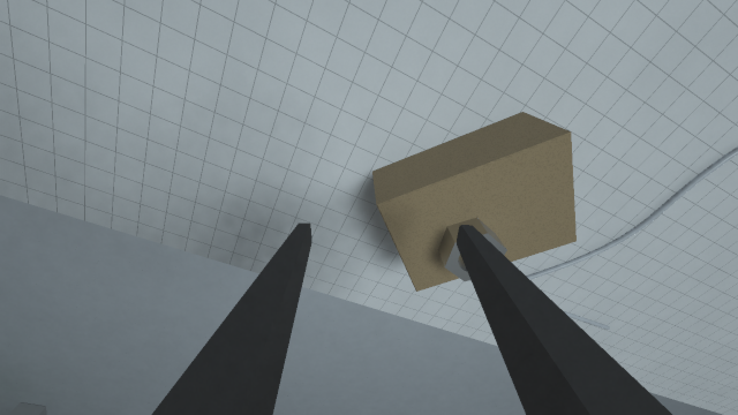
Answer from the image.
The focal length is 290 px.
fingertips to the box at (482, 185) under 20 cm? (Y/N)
Y
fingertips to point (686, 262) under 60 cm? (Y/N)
Y
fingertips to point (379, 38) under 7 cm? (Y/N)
N
